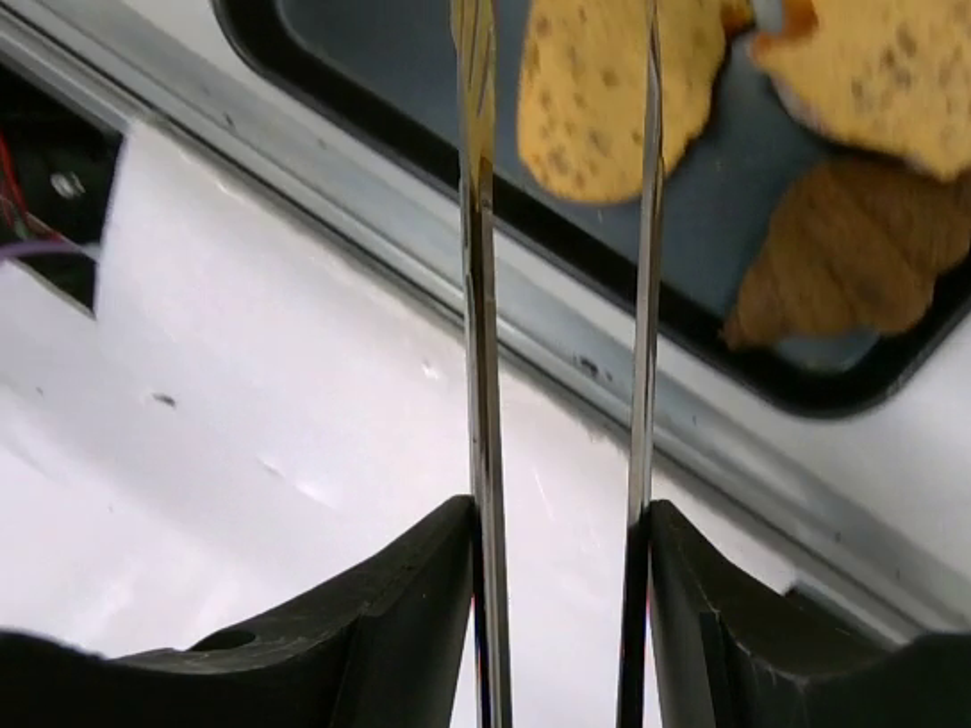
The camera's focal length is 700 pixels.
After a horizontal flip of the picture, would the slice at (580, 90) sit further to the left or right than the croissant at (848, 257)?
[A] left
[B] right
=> B
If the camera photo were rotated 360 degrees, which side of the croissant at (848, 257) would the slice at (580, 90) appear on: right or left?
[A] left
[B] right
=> A
